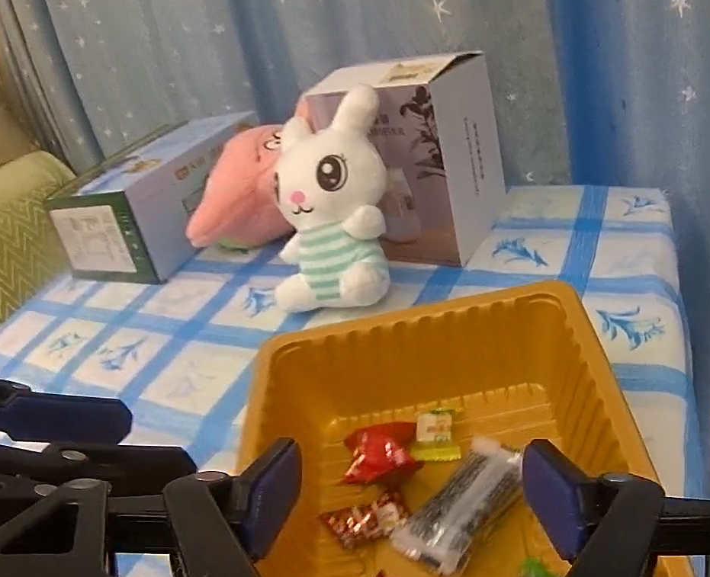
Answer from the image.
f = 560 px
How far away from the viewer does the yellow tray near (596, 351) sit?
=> Around 30.4 cm
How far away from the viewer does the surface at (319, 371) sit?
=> Around 39.3 cm
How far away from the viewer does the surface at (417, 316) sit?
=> Around 37.6 cm
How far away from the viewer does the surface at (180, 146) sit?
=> Around 72.6 cm
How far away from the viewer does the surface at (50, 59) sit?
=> Around 134.0 cm
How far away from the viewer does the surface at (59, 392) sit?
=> Around 53.6 cm
